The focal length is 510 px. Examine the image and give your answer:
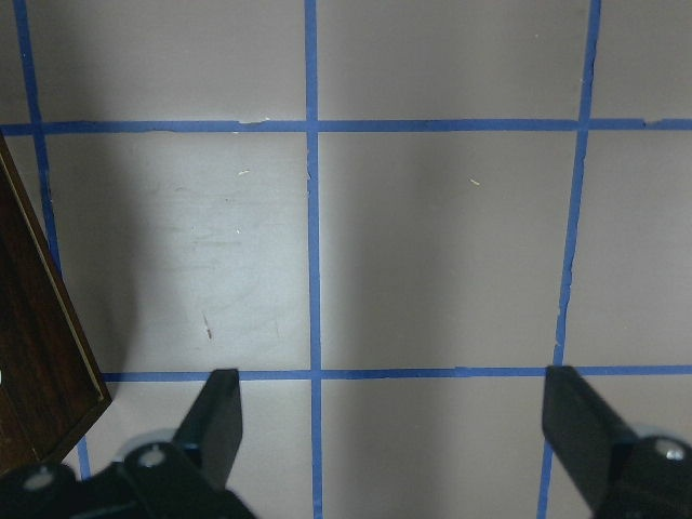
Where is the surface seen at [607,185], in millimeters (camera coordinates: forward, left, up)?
(454, -227, 65)

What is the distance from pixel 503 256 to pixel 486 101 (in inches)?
5.52

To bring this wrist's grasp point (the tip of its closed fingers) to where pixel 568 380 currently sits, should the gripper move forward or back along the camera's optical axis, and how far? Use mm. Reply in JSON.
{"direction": "back", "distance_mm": 26}

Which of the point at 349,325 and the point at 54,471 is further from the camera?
the point at 349,325

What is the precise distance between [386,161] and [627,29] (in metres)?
0.228

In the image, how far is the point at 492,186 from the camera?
1.484ft

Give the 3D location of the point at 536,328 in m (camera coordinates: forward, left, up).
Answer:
(0.486, -0.175, -0.068)

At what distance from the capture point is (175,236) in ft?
1.500

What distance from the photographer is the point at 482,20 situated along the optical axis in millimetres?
418

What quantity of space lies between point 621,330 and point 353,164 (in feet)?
0.997

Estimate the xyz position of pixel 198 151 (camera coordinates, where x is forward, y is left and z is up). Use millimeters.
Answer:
(439, 136, 92)

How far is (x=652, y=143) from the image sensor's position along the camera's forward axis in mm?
446

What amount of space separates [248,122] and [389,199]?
5.50 inches

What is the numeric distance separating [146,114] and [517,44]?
31.9 centimetres

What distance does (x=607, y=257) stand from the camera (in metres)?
0.471

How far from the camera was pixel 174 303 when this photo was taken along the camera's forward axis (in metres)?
0.472

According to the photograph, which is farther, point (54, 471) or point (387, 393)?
point (387, 393)

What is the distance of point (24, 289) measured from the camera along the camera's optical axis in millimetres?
411

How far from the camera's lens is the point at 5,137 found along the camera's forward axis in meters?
0.432

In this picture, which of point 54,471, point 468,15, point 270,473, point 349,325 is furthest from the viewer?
point 270,473

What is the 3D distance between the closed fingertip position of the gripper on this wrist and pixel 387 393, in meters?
0.354

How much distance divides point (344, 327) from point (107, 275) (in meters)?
0.223

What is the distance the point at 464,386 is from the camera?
0.500 m

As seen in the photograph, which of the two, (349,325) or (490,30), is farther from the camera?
(349,325)

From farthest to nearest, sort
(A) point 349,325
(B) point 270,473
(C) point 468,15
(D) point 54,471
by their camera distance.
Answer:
(B) point 270,473 → (A) point 349,325 → (C) point 468,15 → (D) point 54,471

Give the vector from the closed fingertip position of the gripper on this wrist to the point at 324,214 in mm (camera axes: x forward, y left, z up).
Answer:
(296, 38, 78)

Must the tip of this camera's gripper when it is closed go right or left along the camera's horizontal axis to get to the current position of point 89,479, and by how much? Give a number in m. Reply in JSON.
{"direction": "left", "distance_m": 0.066}
